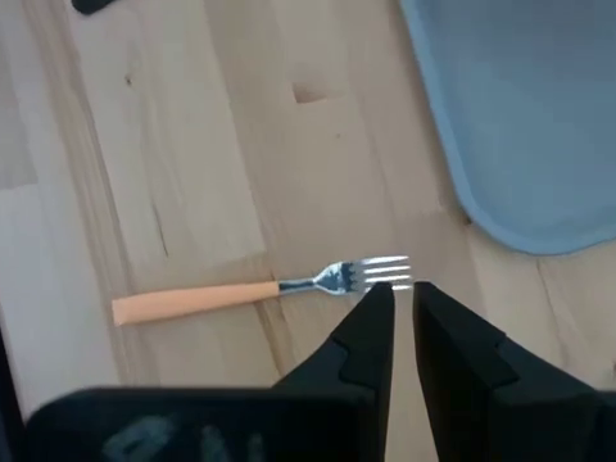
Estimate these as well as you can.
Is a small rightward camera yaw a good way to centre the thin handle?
No.

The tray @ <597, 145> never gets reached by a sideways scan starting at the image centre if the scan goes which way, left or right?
Left.

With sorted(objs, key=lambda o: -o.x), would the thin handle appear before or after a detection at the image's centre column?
After.

